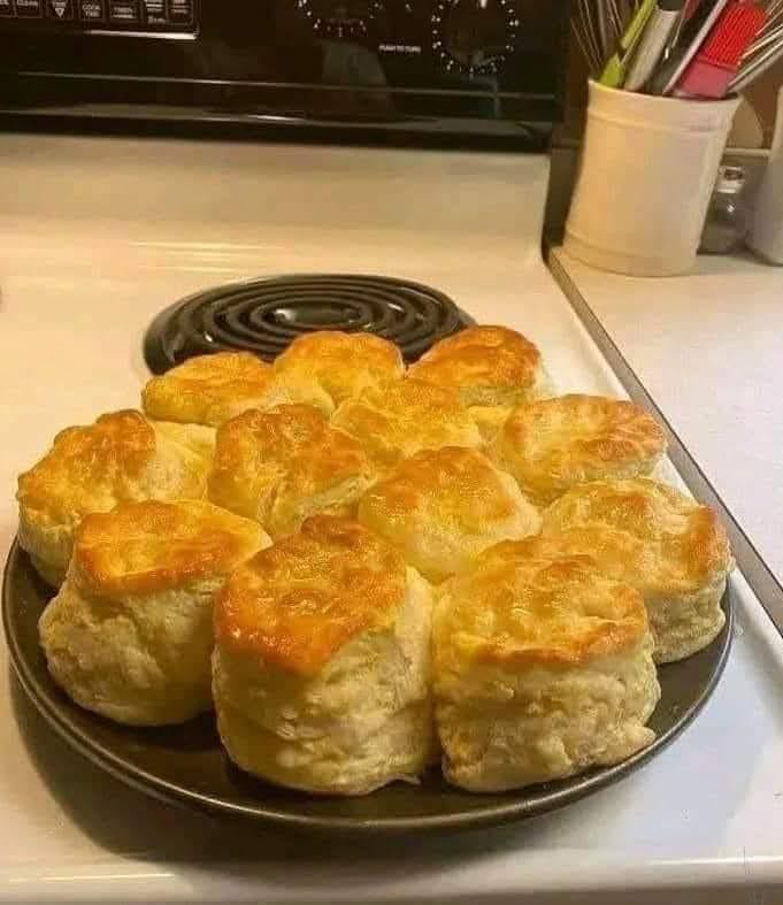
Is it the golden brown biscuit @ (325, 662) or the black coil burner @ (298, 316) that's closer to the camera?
The golden brown biscuit, I think.

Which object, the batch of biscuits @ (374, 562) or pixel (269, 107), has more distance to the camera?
Pixel (269, 107) is farther.

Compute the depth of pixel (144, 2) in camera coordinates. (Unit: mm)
Approximately 945 mm.

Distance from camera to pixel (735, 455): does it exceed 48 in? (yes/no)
no

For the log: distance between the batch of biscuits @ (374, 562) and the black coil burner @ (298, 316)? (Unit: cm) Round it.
~35 cm

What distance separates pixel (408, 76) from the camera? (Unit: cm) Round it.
Depth: 98 cm.

